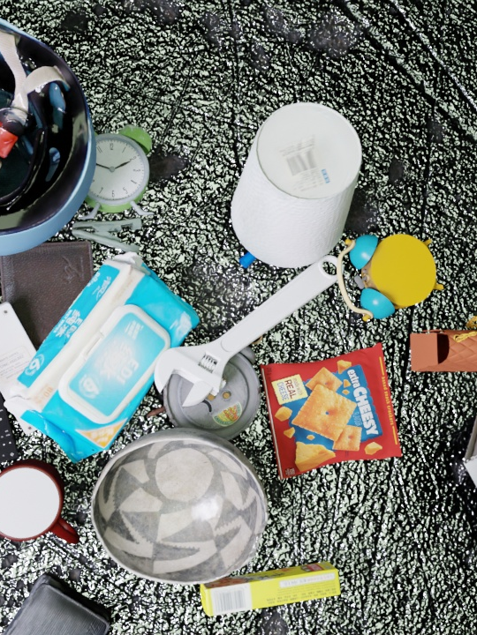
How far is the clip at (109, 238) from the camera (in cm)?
88.8
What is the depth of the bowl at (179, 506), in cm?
84.0
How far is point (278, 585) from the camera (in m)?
0.863
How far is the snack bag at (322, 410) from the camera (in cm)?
91.1
